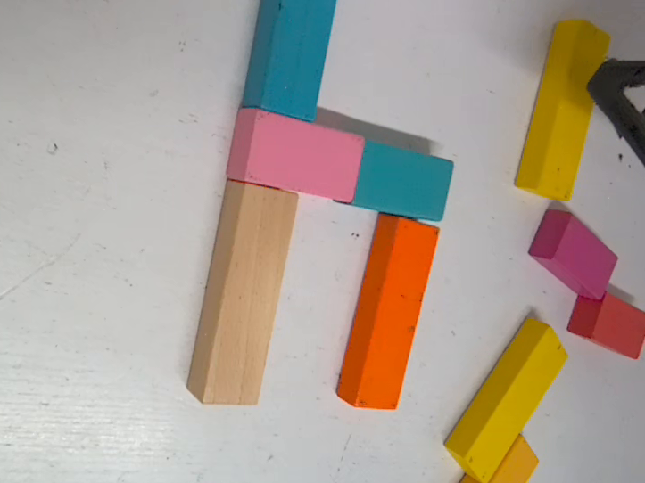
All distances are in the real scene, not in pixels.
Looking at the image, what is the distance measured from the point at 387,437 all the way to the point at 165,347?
0.150 meters

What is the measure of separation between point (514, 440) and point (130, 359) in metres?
0.246

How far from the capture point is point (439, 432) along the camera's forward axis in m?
0.378

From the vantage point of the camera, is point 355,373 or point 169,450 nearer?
point 169,450

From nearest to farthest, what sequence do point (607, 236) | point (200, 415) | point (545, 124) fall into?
point (200, 415) < point (545, 124) < point (607, 236)

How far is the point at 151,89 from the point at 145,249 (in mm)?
61

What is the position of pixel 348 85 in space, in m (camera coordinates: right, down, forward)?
(0.010, -0.069, 0.290)

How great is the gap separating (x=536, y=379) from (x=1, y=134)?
328 millimetres

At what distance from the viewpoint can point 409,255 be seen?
12.43 inches

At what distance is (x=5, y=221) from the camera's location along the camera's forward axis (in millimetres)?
199

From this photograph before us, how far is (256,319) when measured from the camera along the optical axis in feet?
0.866

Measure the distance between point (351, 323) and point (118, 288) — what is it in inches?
5.07

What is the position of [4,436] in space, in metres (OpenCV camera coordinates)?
(-0.122, 0.071, 0.214)

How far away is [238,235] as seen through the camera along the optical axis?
251 mm

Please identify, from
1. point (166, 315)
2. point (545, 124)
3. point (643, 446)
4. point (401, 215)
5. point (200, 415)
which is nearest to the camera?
point (166, 315)

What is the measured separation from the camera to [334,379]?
1.048ft

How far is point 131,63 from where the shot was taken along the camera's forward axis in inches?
8.63

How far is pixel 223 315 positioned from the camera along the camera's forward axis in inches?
9.97

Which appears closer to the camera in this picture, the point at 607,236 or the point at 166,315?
the point at 166,315

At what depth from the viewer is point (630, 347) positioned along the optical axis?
0.460 metres

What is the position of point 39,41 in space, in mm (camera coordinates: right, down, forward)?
(-101, -68, 195)

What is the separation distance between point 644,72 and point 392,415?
0.211 metres
